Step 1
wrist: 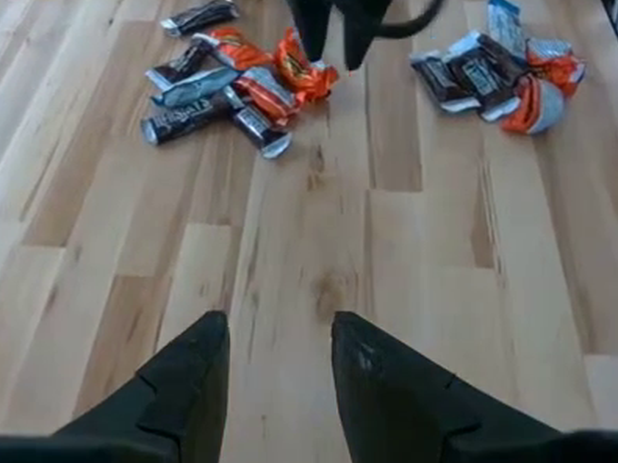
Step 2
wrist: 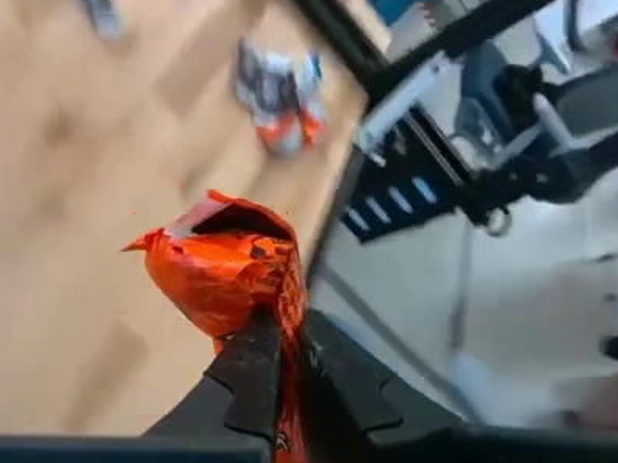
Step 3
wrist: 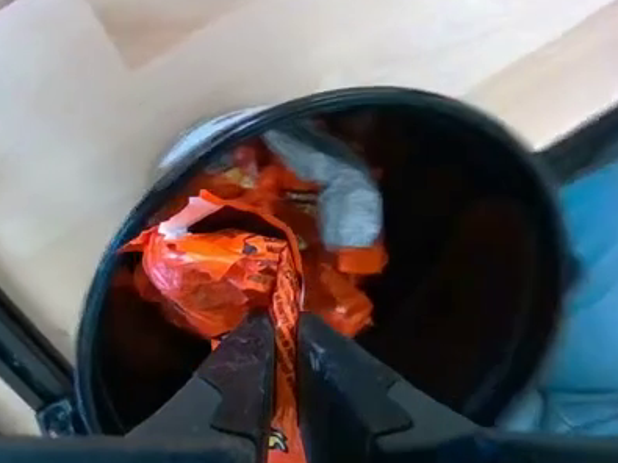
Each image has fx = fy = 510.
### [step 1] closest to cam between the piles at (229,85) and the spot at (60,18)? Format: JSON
{"answer": "piles at (229,85)"}

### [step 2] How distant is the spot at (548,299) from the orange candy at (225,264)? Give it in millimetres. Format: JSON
{"answer_mm": 3838}

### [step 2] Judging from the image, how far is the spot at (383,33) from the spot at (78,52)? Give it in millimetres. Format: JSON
{"answer_mm": 567}

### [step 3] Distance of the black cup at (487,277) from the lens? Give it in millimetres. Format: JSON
{"answer_mm": 177}

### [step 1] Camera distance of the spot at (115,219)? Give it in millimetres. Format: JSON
{"answer_mm": 380}

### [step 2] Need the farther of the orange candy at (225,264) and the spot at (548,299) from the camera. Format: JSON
{"answer": "spot at (548,299)"}

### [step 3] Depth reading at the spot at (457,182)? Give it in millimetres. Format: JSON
{"answer_mm": 167}

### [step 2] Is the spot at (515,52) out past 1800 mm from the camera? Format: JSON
{"answer": true}

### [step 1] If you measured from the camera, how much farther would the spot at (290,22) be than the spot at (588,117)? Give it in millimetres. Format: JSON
{"answer_mm": 76}

